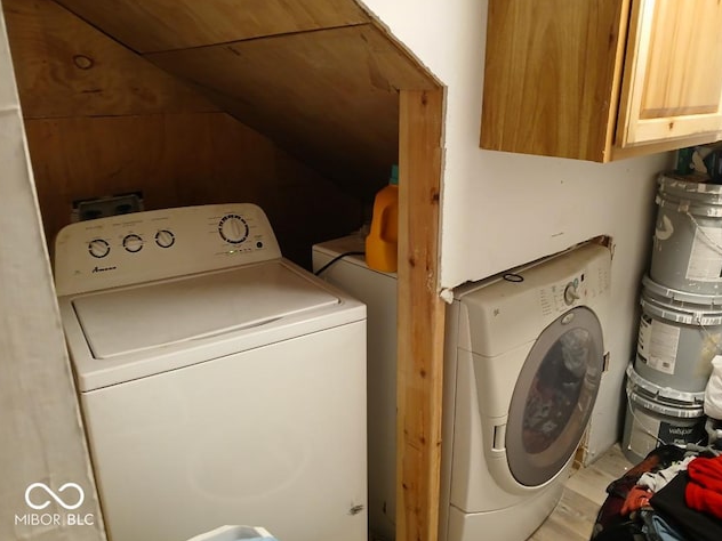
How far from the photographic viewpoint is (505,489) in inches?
63.2

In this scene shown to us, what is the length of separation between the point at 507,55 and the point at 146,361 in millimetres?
970

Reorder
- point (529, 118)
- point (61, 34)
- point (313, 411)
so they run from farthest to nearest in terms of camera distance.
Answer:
point (61, 34) > point (313, 411) > point (529, 118)

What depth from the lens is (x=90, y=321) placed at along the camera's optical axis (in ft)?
4.06

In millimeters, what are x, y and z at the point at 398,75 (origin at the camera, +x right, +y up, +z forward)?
(79, 413, 1131)

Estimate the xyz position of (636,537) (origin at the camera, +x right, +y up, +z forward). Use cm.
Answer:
(67, -65, 130)

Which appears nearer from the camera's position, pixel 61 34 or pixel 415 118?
pixel 415 118

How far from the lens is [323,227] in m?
2.36

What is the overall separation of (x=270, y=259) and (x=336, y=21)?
2.73 feet

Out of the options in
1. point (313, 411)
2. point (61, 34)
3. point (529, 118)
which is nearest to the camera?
point (529, 118)

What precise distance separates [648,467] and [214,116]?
1823 millimetres

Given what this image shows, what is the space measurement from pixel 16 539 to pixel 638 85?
1.16 meters

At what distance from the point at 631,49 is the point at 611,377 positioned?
157cm

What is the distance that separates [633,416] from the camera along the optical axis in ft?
7.22

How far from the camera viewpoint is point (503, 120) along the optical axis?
3.80ft

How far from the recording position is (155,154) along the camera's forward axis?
1844 mm

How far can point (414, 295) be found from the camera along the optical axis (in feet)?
4.41

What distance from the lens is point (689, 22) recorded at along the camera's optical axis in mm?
1115

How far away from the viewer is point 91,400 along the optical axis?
1005 mm

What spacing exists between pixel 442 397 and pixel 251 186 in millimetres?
1131

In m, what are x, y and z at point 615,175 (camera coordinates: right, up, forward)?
(0.83, 0.31, 1.75)

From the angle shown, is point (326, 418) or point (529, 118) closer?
point (529, 118)
